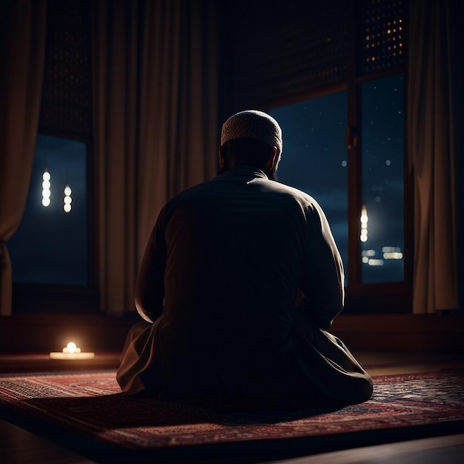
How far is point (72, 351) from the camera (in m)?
3.92
